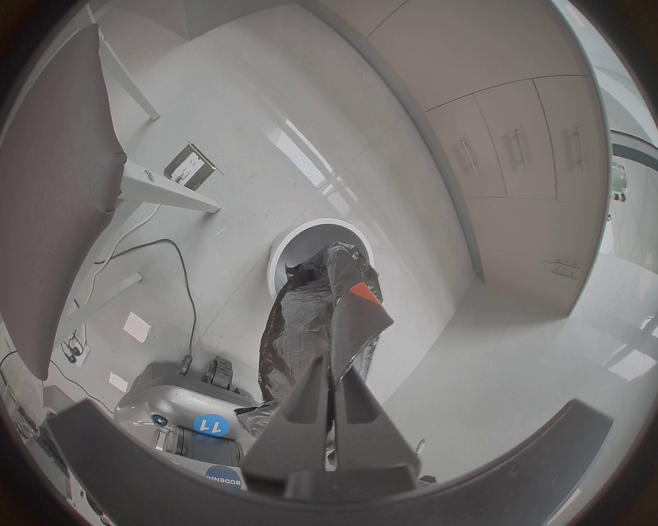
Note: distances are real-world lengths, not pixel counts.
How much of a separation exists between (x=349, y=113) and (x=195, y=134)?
52.2 centimetres

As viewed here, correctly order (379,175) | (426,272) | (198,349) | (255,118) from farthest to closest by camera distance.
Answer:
(426,272) → (379,175) → (198,349) → (255,118)

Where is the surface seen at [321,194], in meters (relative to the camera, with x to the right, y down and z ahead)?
(-0.023, -0.228, 0.566)

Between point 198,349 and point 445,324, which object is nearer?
point 198,349

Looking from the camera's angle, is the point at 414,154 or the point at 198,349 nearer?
the point at 198,349

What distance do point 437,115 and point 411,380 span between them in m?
1.52

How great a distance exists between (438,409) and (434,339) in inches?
19.15

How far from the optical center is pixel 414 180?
0.71 m

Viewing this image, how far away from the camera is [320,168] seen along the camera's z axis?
54.3cm

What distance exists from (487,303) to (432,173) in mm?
989

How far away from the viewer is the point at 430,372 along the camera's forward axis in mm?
991

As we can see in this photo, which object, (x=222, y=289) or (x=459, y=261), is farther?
(x=459, y=261)

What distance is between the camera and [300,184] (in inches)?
20.90

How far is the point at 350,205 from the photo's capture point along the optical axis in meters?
0.62

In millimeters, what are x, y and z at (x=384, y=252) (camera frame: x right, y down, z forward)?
(234, -46, 726)

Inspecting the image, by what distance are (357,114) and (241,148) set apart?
0.44 metres

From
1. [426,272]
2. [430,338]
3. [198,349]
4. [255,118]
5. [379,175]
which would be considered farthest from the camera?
[430,338]

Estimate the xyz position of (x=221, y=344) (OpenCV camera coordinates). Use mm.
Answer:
(-375, 284, 530)

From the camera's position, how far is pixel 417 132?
664 mm

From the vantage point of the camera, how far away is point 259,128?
436 millimetres

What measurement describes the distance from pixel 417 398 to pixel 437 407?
156 mm

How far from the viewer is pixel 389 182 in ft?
2.17

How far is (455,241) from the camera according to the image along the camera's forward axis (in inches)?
37.38
